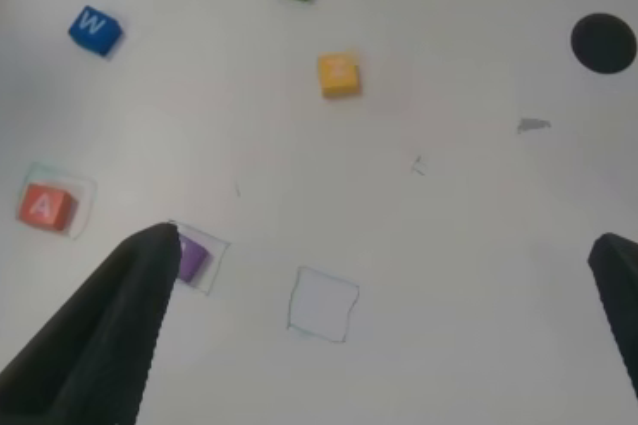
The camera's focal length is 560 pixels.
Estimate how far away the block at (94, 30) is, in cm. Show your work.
True span ≈ 3.4 cm
Endpoints: (78, 19), (113, 43)
Apparent span = √((113 − 78)² + (43 − 19)²) = 42 px
Distance from the camera = focal length × true span / apparent span = 560 × 3.4 / 42 = 45.3 cm
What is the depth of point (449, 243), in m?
0.450
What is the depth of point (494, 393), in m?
0.429
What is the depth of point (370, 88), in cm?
47.2
